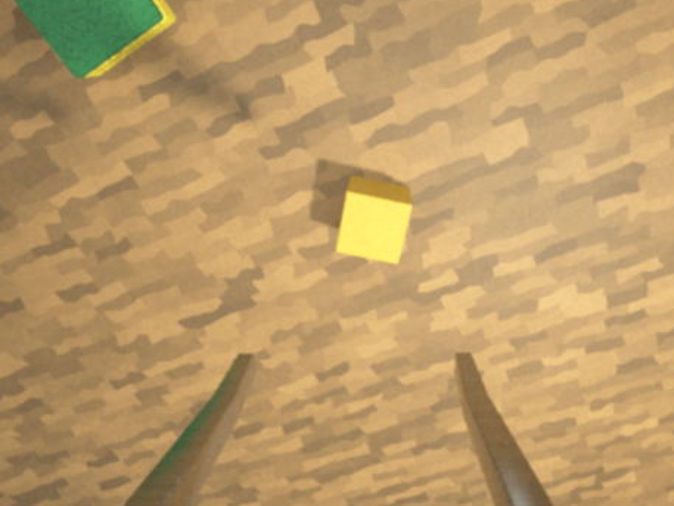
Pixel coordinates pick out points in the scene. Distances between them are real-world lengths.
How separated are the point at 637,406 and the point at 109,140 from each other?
1.545 feet

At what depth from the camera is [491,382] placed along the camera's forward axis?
40.5cm

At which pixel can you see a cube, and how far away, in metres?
[373, 220], 0.314 metres

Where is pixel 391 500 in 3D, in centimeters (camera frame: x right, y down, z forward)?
(5.4, 24.1, 47.1)

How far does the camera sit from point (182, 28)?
1.058 ft

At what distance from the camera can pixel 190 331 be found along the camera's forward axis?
0.41 meters

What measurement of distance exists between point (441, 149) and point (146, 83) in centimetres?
20.1

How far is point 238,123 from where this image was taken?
34.2cm

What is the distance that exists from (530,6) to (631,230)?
175mm

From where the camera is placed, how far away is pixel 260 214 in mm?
367

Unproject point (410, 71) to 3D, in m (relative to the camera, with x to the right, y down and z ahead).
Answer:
(0.049, -0.118, 0.316)

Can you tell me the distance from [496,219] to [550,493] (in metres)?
0.29

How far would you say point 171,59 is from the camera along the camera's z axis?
33.1 cm

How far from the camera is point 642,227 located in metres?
0.34

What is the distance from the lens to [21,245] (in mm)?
398
